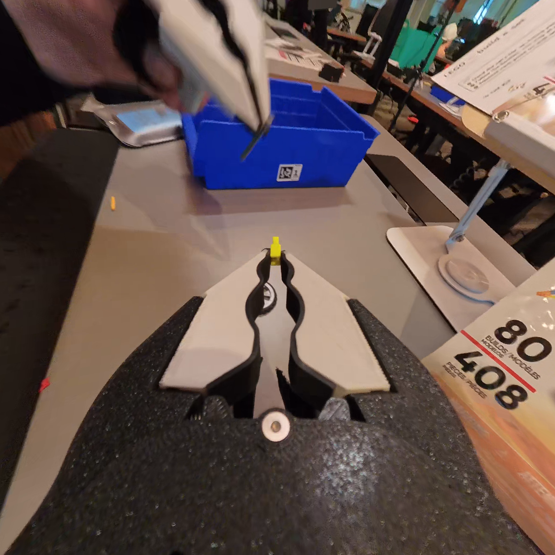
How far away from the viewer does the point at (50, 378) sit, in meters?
~0.186 m

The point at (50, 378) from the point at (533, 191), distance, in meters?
~2.187 m

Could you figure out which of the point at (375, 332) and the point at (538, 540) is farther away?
The point at (538, 540)

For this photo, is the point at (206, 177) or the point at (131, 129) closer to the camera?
The point at (206, 177)

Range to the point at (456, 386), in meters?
~0.194 m

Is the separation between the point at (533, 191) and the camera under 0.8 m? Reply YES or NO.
NO

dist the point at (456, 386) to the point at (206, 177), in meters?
~0.383 m

